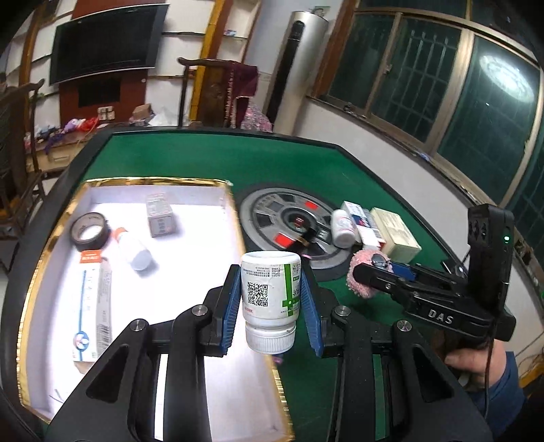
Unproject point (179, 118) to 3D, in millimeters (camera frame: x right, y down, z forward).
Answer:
(-486, -561, 953)

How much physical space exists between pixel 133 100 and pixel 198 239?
7.063 ft

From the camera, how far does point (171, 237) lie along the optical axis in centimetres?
24.6

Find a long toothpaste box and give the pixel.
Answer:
(91, 306)

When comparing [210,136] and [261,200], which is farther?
[210,136]

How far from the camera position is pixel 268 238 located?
0.293m

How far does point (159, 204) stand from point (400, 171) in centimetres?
140.3

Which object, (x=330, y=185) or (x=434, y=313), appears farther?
(x=330, y=185)

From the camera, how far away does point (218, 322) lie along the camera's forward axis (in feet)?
0.240

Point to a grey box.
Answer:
(159, 219)

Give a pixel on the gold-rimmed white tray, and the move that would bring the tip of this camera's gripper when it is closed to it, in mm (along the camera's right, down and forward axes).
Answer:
(190, 258), offset (-92, 6, 100)

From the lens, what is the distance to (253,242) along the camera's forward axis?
280mm

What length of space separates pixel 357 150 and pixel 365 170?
979 millimetres

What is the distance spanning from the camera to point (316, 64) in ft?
5.253

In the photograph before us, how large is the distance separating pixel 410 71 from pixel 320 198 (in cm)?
162.6

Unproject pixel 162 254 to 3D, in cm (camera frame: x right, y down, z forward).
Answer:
(-12.6, 3.6, 22.2)

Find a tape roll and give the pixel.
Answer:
(88,234)

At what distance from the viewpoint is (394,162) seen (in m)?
1.201

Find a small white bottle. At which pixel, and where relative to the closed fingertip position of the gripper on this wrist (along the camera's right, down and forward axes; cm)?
(133, 250), offset (-14.1, -0.7, 5.3)

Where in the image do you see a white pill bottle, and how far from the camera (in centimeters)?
(270,299), 9.6 centimeters

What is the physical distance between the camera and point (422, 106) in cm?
104.7

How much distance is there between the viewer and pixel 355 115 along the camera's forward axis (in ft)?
4.772

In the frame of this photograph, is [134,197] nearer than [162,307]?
No
